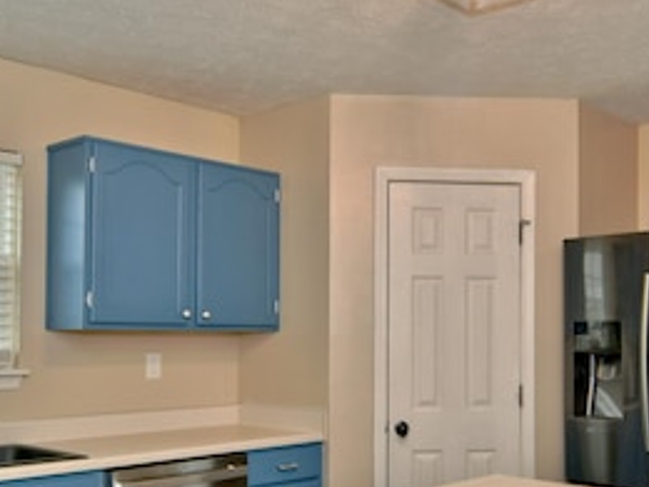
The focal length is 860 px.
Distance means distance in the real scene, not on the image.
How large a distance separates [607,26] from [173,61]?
170cm

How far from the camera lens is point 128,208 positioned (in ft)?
11.9

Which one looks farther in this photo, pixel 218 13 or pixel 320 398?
pixel 320 398

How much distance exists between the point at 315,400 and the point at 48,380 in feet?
3.70

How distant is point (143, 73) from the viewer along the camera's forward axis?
12.5 feet

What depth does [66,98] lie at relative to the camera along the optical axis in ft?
12.7

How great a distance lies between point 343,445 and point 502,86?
1.73 meters

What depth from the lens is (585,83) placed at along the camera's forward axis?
3.69 meters

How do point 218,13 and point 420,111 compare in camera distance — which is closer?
point 218,13

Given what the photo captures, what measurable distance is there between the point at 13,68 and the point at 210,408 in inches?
68.1

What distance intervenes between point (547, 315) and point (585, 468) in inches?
27.8

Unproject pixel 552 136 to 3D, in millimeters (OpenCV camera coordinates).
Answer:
(1058, -490, 3911)

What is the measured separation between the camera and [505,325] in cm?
379

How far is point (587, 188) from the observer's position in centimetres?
393

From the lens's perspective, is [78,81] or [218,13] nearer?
[218,13]

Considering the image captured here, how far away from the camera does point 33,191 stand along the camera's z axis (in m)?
3.73

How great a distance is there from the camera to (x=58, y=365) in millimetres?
3722

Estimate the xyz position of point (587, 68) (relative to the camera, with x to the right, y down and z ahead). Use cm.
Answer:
(109, -71, 349)

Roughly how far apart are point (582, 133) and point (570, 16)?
1061mm

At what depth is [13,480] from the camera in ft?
9.47

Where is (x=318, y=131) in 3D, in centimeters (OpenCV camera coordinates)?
(-1, -50, 399)
